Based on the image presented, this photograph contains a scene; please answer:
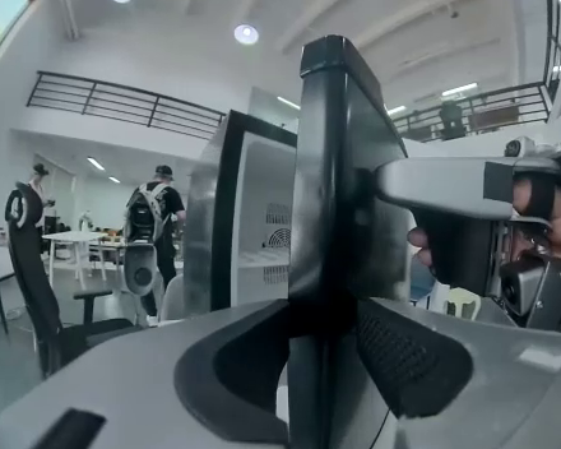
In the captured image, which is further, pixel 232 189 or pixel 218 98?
pixel 218 98

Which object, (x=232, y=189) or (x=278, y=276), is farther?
(x=278, y=276)

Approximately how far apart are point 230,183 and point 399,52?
6908 millimetres

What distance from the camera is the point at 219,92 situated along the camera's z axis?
14.347 feet

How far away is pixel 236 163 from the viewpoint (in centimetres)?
20.5

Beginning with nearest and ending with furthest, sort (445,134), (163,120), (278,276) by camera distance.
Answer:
(278,276) → (445,134) → (163,120)

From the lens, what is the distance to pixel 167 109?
3855 millimetres

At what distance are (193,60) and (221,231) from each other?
5.899m

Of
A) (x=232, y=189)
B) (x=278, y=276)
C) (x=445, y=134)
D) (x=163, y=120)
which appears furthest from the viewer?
(x=163, y=120)

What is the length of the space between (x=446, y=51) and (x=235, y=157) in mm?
6940

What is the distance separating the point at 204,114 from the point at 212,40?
87.25 inches

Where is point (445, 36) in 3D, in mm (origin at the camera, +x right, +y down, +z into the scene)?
(4113, -5074, 2462)

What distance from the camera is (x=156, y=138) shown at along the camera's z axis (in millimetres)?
3810

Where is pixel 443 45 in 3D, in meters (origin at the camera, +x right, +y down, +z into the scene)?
(4.187, -4.966, 2.710)

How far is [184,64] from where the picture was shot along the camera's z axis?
3.783 meters

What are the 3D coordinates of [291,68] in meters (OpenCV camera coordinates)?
(0.107, -5.011, 5.114)

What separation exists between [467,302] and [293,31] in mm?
6816

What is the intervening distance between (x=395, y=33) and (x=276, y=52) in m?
3.650

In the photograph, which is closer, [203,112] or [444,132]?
[444,132]

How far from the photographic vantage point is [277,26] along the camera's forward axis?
12.335 feet

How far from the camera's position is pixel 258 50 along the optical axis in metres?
4.518

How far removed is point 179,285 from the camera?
38.98 inches

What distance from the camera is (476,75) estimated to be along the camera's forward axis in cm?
293.9
